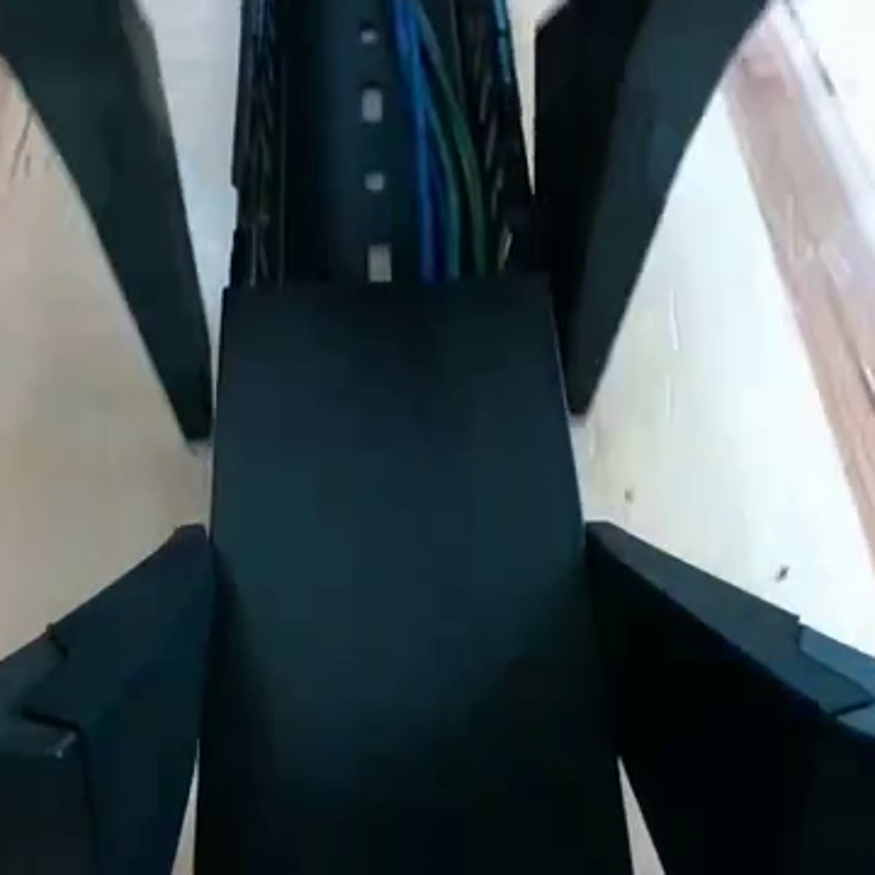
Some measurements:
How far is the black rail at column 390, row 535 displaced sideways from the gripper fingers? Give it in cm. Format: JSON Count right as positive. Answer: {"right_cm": -0.6}
